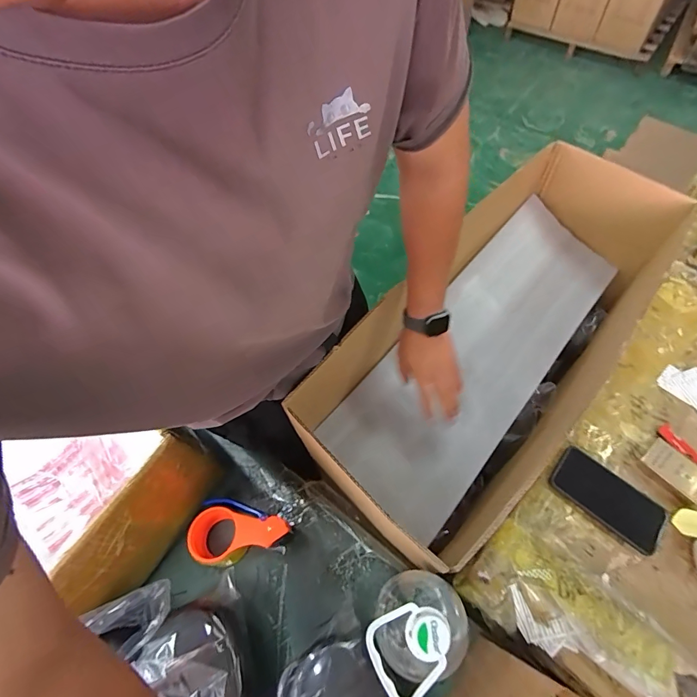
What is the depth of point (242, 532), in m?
0.604
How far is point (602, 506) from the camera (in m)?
0.595
